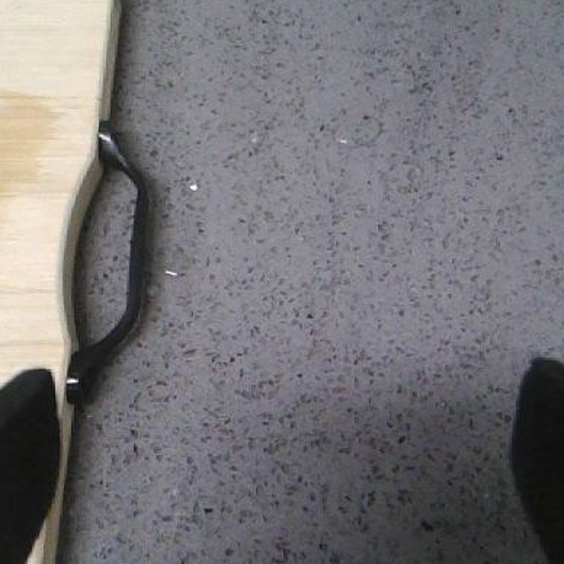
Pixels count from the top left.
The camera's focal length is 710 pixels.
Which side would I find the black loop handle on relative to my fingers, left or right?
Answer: left
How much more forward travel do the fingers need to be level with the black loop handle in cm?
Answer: ~11.9 centimeters
